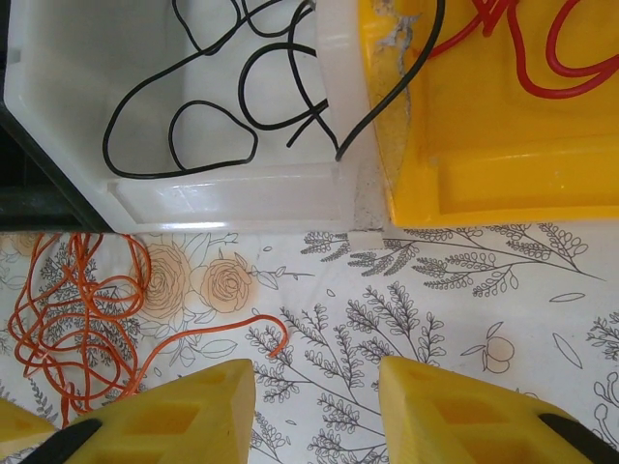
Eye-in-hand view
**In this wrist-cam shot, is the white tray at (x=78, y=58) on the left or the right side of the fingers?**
left

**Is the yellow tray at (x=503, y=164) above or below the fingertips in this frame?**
above

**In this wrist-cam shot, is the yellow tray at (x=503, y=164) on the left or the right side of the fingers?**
right

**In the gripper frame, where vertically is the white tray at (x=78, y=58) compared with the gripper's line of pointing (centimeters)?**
up by 7.1

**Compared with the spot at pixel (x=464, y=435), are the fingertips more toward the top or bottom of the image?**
top

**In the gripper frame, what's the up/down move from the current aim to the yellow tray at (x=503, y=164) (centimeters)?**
up by 4.5

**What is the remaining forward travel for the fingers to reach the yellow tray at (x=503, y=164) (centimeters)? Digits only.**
3.2

